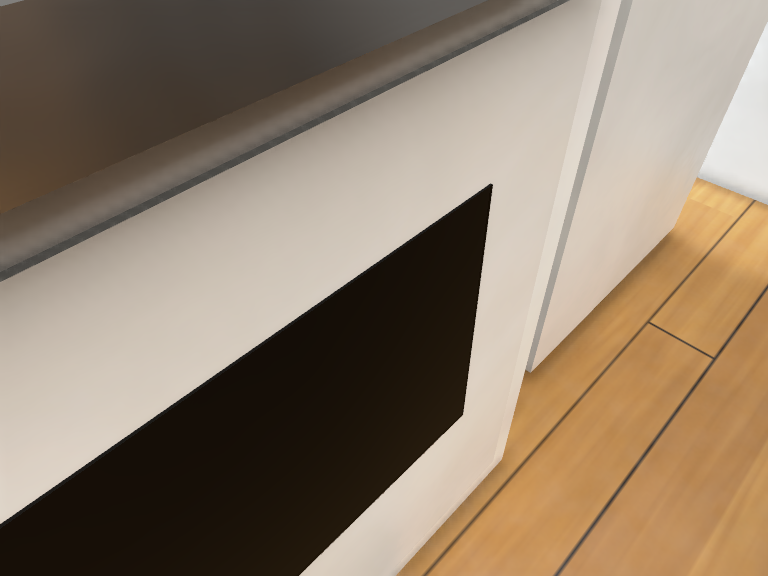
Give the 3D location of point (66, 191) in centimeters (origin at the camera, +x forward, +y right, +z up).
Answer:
(17.3, -10.3, 3.1)

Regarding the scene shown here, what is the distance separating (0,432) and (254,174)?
134 mm

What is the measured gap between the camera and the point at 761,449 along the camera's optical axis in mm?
871

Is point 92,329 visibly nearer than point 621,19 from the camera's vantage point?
Yes

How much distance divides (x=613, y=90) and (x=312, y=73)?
0.53 metres

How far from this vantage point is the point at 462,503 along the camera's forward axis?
0.83m

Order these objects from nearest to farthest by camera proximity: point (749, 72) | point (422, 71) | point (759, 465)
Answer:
point (422, 71), point (759, 465), point (749, 72)

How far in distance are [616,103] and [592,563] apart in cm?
62.6

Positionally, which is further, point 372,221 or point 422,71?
point 372,221

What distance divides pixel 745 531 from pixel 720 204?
2.700ft

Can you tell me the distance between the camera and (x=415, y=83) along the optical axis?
10.16 inches

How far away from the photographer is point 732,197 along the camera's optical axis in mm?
1325

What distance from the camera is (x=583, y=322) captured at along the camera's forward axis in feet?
3.51

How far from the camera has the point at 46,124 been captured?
12.3 centimetres

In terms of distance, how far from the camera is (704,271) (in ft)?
3.78

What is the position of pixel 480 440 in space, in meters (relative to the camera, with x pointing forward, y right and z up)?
(0.695, 0.126, -0.199)

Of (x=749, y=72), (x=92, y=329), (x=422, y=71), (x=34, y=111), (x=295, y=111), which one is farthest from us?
(x=749, y=72)

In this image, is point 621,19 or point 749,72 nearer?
point 621,19

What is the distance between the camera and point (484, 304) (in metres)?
0.47

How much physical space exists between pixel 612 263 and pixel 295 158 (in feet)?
2.92

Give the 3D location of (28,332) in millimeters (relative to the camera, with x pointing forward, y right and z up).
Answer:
(183, -122, -15)

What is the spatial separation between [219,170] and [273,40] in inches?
2.64

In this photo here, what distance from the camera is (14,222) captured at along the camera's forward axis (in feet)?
0.55
